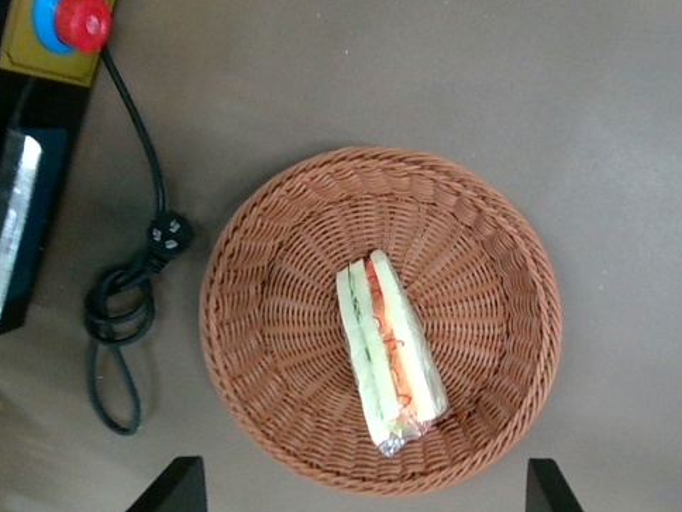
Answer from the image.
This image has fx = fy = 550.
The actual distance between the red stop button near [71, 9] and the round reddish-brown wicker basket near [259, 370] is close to 30 cm.
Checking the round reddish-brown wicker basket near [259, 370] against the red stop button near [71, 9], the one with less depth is the red stop button.
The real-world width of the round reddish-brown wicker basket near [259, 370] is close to 29 cm.
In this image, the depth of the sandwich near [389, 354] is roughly 40 cm.
